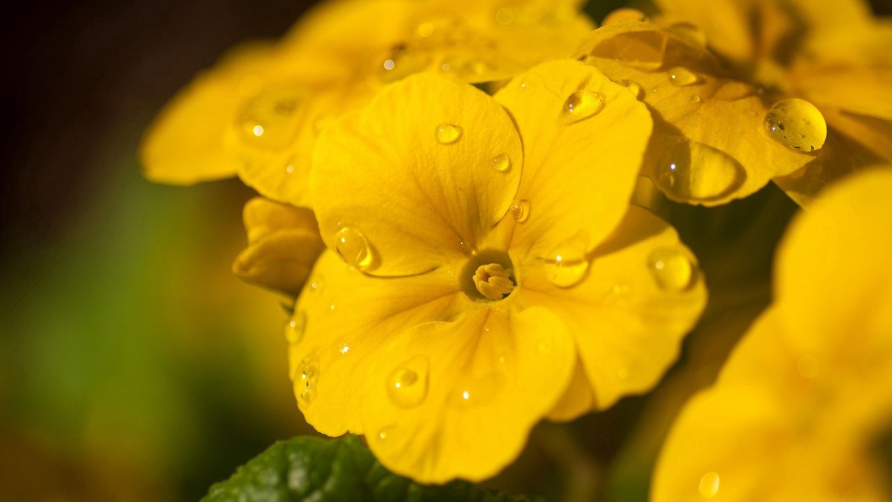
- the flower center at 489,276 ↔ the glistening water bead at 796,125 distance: 1.0 in
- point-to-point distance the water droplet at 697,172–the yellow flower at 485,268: 0.6 in
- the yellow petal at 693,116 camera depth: 3.6 in
